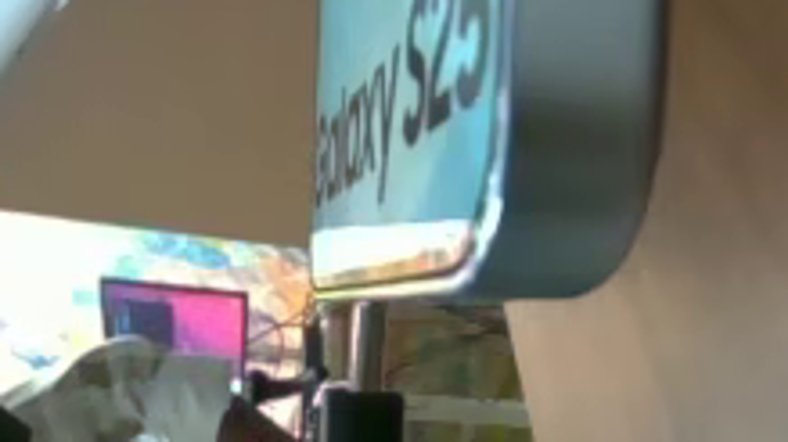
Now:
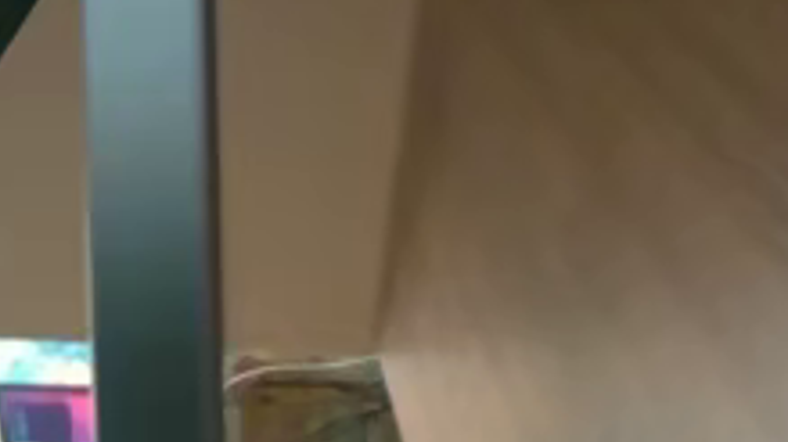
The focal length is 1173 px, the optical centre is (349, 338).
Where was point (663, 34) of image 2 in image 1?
out of view
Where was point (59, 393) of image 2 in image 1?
[162, 291]
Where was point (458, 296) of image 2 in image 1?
hidden
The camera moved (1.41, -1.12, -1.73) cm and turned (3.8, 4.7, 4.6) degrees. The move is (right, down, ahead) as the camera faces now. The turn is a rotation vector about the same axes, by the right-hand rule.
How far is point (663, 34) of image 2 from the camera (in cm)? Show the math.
In image 1: out of view, so can't triangulate
Depth ≈ 44.5 cm
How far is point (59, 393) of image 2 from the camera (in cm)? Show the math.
In image 1: (162, 291)
Lens distortion: small
Without the rotation = (162, 291) rotated by (-3.8, -4.7, -4.6) degrees = (62, 388)
Shift in y = 388 − 393 = -5 px, too small to triangulate
Depth ≈ 284.1 cm
